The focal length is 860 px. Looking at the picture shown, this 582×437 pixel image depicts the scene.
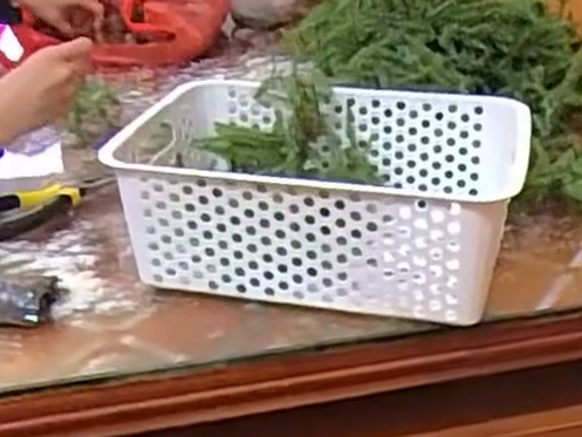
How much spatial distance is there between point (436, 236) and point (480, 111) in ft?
0.635

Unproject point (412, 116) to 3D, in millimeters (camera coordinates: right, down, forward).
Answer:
(110, -92, 774)

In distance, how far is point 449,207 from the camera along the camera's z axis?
59.1 centimetres

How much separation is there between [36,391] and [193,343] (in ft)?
0.370

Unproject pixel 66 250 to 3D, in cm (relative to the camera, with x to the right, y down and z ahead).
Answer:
(-19.7, 2.7, 76.7)

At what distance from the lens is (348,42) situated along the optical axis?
3.484 feet

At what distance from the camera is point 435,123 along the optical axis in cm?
77.2

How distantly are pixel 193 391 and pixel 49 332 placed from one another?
122 millimetres

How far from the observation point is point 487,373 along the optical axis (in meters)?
0.696

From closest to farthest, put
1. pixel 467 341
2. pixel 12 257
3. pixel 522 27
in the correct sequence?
pixel 467 341 → pixel 12 257 → pixel 522 27

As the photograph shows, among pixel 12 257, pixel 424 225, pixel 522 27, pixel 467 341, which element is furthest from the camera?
pixel 522 27

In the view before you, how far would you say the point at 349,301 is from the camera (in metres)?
0.652

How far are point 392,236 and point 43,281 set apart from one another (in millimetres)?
269

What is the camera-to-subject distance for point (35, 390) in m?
0.598

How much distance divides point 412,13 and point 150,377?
567 mm

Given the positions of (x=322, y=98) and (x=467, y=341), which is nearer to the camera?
(x=467, y=341)

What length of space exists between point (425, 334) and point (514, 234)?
17.5 cm

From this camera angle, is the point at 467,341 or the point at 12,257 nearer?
the point at 467,341

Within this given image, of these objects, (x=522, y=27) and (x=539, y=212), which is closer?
(x=539, y=212)

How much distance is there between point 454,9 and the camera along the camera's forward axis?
39.43 inches

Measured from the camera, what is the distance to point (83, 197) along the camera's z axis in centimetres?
87.2

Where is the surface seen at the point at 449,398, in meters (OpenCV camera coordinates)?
(0.140, 0.159, 0.766)

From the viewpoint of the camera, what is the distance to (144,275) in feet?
2.290
